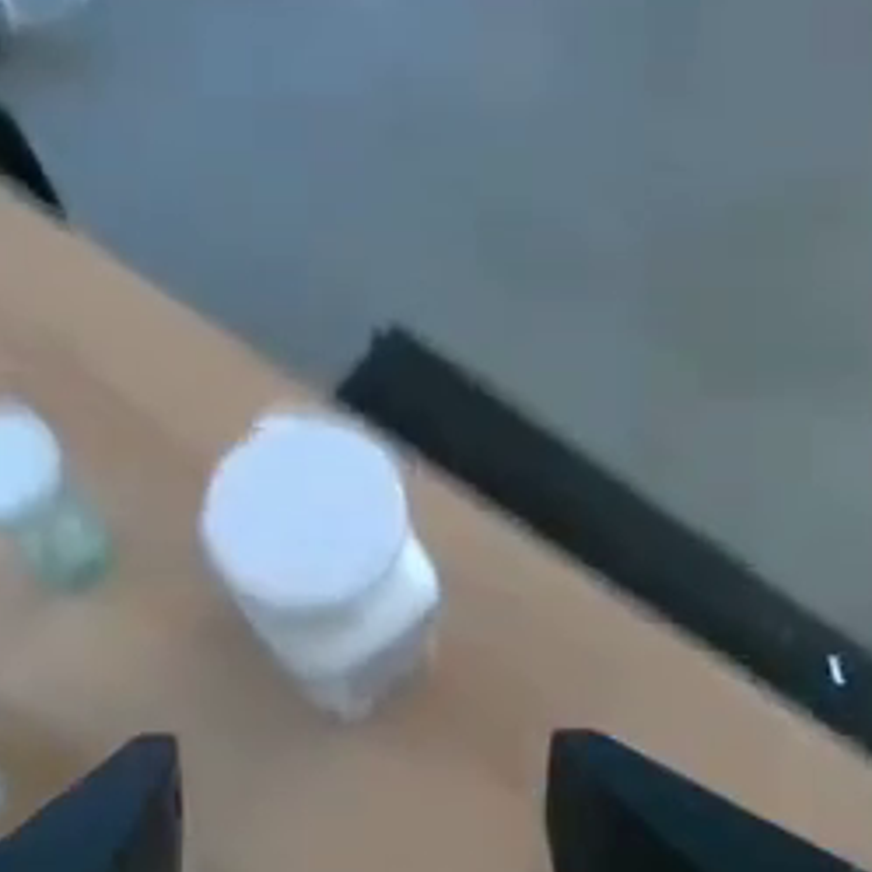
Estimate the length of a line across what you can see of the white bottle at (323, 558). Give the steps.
Physical size ≈ 3.6 cm
Edge pixels: (246, 611), (403, 506)
Size in pixels = √((403 − 246)² + (611 − 506)²) = 189 px
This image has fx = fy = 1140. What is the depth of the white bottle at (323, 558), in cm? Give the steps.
Distance = focal length × physical size / size in pixels = 1140 × 3.6 / 189 = 21.7 cm
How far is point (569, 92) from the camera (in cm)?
153.2
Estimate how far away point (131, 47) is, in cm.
165.5
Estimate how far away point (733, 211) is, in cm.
144.1
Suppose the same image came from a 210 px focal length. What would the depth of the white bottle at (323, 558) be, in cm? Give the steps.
Distance = focal length × physical size / size in pixels = 210 × 3.6 / 189 = 4.0 cm
